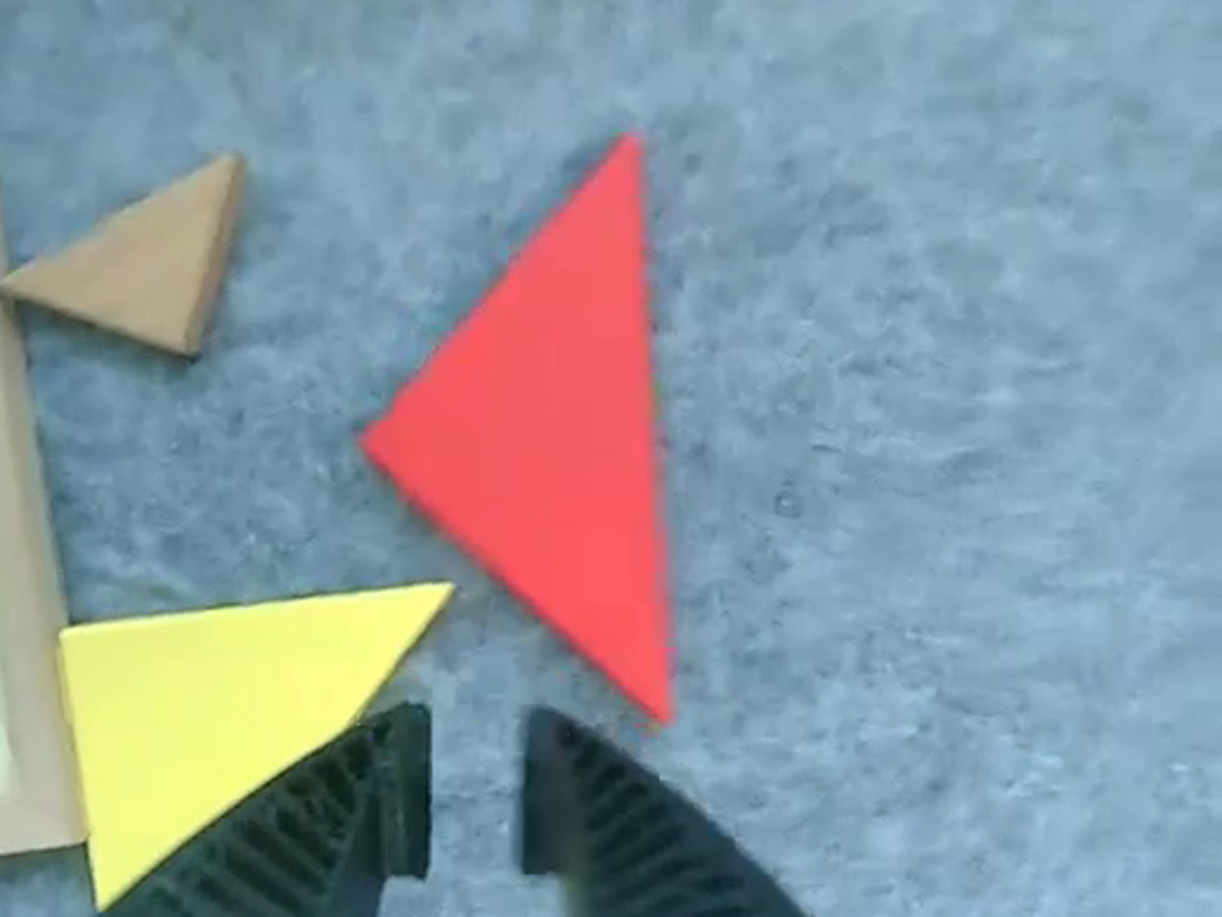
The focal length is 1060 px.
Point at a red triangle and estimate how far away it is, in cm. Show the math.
Position in the image: (521, 438)
Endpoints: (362, 446), (653, 428)
Span in pixels = sqrt((653 - 362)**2 + (446 - 428)**2) = 292 px
Real span ~ 4.7 cm
Depth = focal length * real span / span in pixels = 1060 * 4.7 / 292 = 17.1 cm
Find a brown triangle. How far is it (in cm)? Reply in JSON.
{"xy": [143, 275], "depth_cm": 17.3}
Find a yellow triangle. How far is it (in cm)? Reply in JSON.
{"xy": [195, 705], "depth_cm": 17.7}
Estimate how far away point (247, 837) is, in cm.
9.7
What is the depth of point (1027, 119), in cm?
16.8
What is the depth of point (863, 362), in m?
0.17
